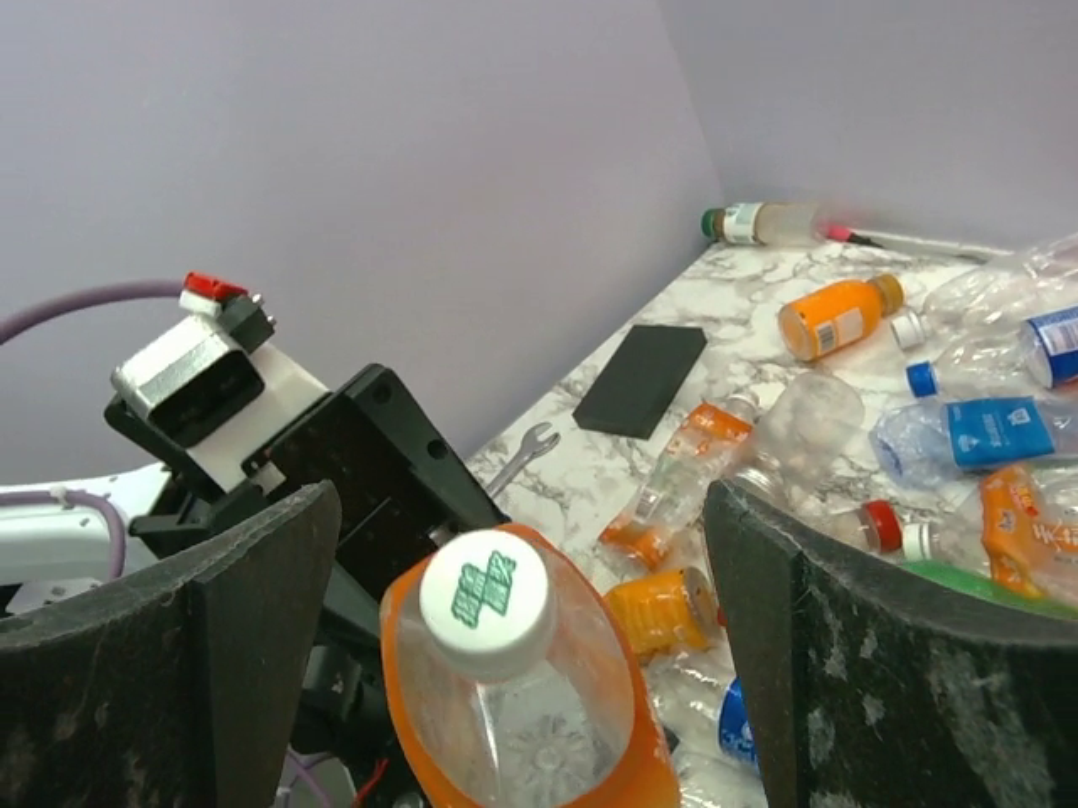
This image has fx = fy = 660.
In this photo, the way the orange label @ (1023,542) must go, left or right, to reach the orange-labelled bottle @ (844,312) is left.
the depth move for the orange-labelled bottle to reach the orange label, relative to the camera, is closer
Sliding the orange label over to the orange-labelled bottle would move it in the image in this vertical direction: up.
